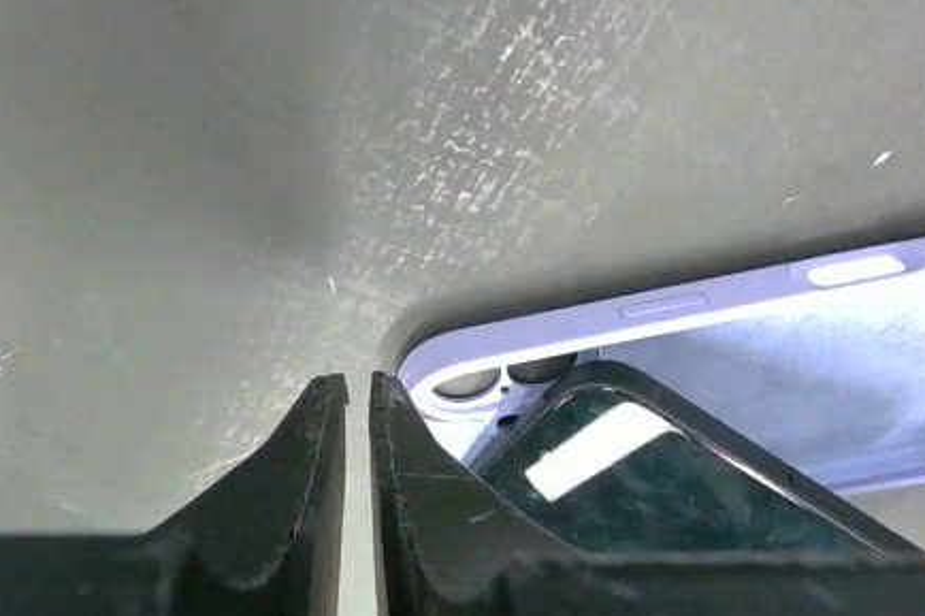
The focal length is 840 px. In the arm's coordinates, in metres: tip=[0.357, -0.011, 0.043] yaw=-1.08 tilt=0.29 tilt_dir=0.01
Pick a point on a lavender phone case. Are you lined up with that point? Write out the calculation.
Lavender phone case: at (866, 363)
Spot straight below the gripper: (338, 303)
Offset right in the picture ~ 0.128 m
Offset up in the picture ~ -0.031 m
Picture right, in the arm's axes = (cos(yaw), sin(yaw)) = (cos(-1.08), sin(-1.08)) = (0.471, -0.882)
Picture up, in the arm's axes = (-sin(yaw), cos(yaw)) = (0.882, 0.471)
Move = offset right * picture right + offset up * picture up = 0.128 * (0.471, -0.882) + (-0.031) * (0.882, 0.471) = (0.033, -0.127) m
New position = tip + move = (0.357, -0.011) + (0.033, -0.127) = (0.390, -0.138) m
Length of the move = sqrt(0.033**2 + (-0.127)**2) = 0.131 m
Lined up (within 0.02 m)? 0.131 >= 0.02, so no
